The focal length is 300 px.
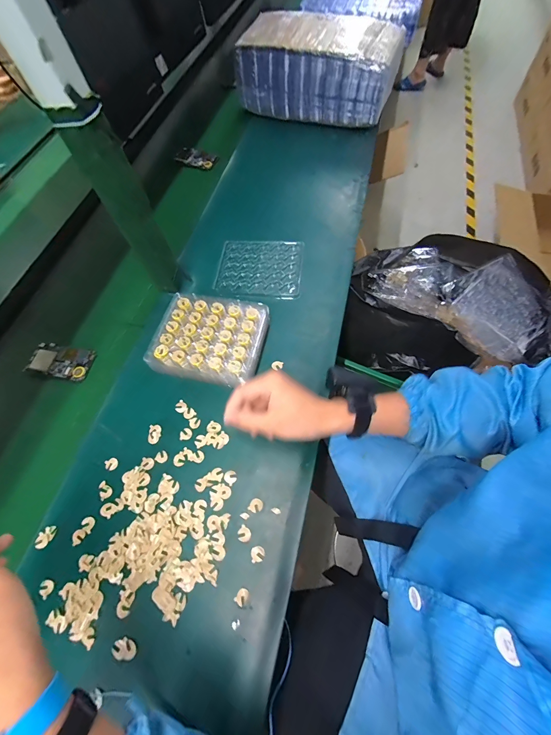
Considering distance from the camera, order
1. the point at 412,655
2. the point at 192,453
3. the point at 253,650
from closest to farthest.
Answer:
the point at 412,655 < the point at 253,650 < the point at 192,453

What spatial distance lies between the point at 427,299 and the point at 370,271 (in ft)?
0.443

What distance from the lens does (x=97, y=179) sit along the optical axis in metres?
0.376

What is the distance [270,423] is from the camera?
14.47 inches

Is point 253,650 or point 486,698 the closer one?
point 486,698

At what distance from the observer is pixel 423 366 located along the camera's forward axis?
0.607 meters

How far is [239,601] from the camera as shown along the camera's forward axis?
14.23 inches

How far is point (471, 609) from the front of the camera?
0.785ft

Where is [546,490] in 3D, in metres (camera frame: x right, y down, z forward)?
(0.218, 0.099, 0.241)

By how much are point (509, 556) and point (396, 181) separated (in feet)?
5.499

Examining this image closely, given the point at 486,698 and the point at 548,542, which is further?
the point at 548,542

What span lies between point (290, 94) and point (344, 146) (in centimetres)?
18.9

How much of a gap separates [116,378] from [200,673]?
415 mm

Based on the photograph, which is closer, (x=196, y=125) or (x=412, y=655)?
(x=412, y=655)

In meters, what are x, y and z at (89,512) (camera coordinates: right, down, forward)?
(-0.261, 0.204, 0.422)

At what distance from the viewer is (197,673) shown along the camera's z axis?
33.9 cm

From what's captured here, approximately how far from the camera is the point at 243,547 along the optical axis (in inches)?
15.34

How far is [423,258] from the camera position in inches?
28.72

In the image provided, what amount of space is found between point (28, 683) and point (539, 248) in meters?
2.068

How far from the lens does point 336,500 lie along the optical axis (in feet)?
1.989

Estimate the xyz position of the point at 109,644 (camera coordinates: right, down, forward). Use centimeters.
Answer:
(-19.4, 32.4, 35.0)

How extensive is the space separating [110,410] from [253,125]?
84.5 centimetres

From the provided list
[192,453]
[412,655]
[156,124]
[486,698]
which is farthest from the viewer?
[156,124]
